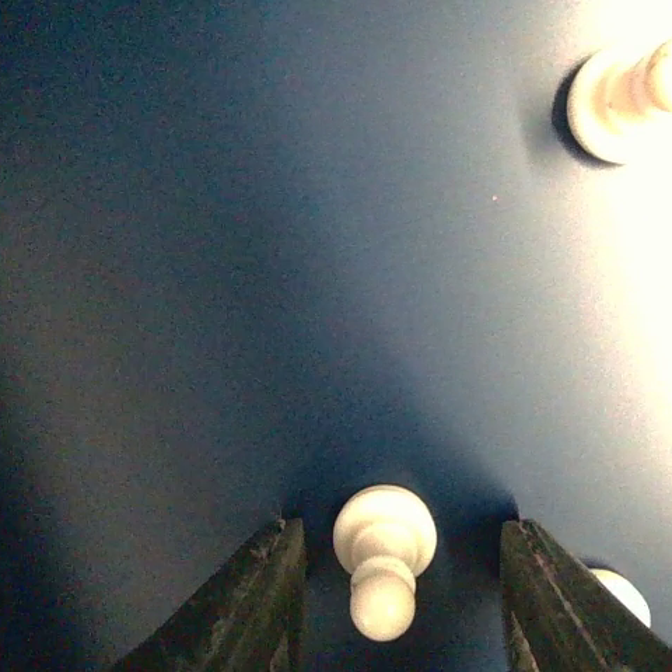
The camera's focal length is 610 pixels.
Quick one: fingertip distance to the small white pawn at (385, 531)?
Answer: Approx. 11 millimeters.
